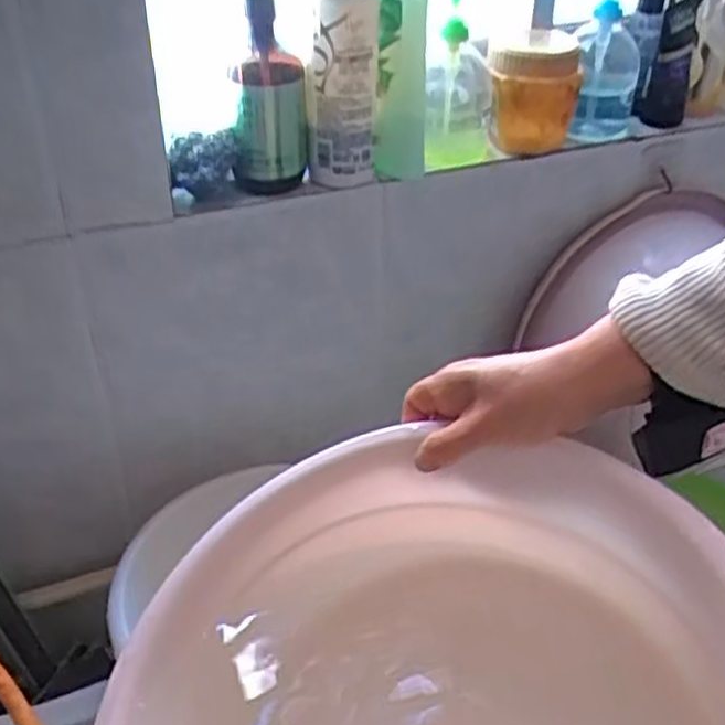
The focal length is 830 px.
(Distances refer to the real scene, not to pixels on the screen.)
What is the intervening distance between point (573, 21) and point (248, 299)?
485 millimetres

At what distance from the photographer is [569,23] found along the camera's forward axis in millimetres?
927

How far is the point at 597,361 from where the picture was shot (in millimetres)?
457

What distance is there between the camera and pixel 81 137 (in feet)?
2.29

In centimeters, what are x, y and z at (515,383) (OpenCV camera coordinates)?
(8.7, 1.2, 46.8)

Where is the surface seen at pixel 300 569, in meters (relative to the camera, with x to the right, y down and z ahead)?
(-0.041, 0.137, 0.544)

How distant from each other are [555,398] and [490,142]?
0.47 metres

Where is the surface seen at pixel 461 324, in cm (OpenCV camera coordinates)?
(11.7, -4.4, 97.2)

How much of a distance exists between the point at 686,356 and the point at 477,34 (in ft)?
1.70

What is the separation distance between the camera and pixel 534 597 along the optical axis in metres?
0.57

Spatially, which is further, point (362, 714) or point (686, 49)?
point (686, 49)

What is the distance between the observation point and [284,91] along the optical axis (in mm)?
729

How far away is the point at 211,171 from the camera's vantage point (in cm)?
75.0

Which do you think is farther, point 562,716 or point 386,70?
point 386,70

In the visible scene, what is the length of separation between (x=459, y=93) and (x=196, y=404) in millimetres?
427

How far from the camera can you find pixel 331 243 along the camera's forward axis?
0.84 metres

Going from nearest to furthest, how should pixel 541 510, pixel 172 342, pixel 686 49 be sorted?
pixel 541 510, pixel 172 342, pixel 686 49

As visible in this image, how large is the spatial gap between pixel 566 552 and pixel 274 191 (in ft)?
1.46

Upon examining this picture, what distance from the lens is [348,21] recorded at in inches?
28.82

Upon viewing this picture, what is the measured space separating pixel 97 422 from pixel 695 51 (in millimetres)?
764

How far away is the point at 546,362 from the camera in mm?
470

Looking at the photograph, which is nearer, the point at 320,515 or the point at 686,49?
the point at 320,515

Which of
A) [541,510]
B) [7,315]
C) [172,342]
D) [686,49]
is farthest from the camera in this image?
[686,49]
